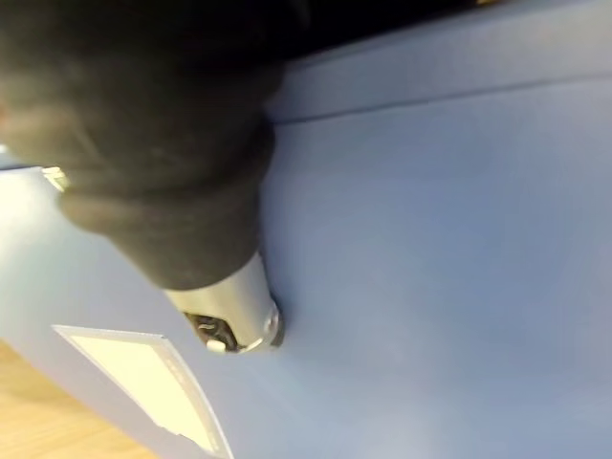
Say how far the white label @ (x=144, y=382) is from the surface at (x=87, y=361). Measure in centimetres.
Estimated: 4.0 cm.

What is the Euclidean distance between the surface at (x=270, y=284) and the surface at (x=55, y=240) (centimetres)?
Close to 8.8 cm.

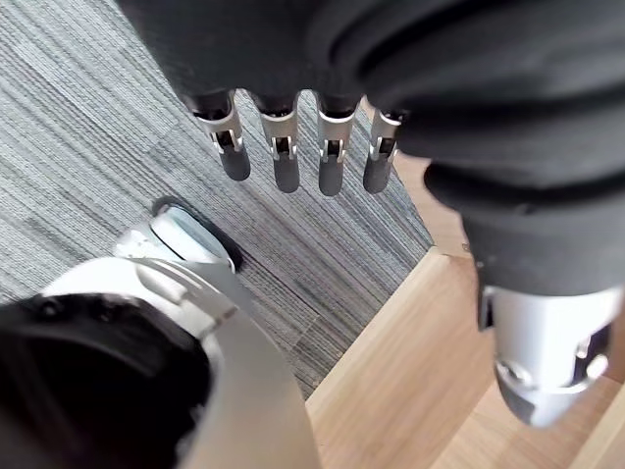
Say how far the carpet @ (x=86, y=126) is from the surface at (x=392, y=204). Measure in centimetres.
Estimated: 61.7 cm.

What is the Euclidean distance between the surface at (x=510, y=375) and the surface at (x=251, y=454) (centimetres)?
Close to 11.1 cm.

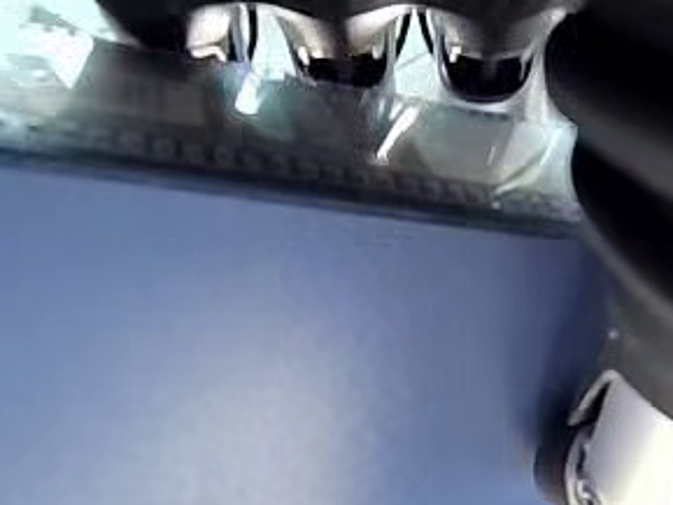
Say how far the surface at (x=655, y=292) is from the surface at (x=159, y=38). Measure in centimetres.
Estimated: 7.0 cm.

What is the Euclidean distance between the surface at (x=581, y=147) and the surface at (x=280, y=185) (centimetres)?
Close to 3.3 cm.

